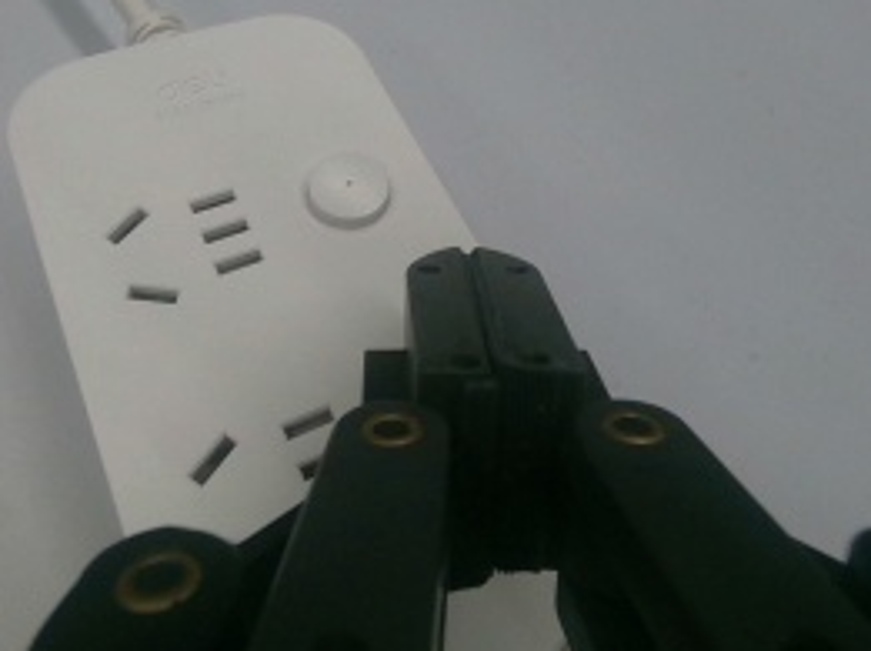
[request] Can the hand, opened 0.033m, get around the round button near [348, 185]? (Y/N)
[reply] Y.
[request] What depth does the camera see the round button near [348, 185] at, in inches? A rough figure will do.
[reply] Around 5in.
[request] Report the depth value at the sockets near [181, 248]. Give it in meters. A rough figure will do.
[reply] Around 0.12m.
